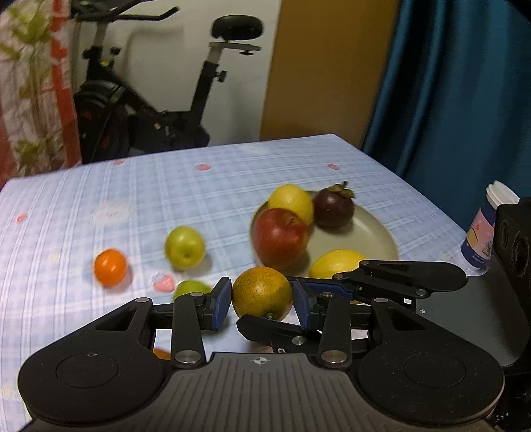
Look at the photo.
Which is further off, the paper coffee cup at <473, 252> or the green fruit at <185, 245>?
paper coffee cup

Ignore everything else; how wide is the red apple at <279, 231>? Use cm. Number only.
5.8

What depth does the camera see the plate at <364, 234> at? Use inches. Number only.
13.1

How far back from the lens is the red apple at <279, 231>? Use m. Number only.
0.238

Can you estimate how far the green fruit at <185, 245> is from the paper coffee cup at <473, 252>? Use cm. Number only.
42.9

